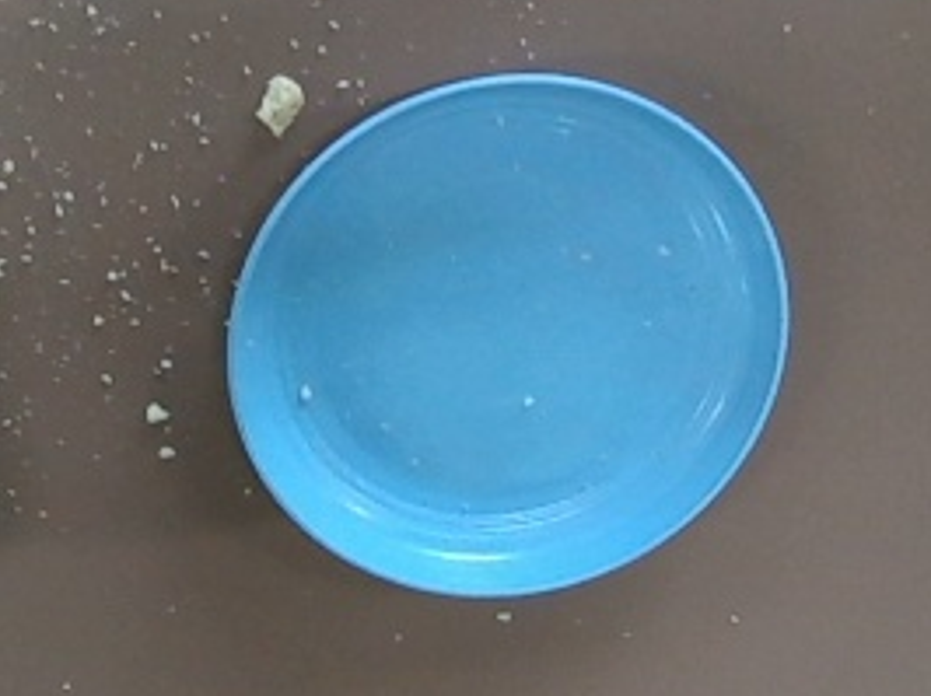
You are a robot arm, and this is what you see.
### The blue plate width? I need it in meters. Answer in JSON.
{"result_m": 0.195}

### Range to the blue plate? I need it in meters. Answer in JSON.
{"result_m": 0.487}

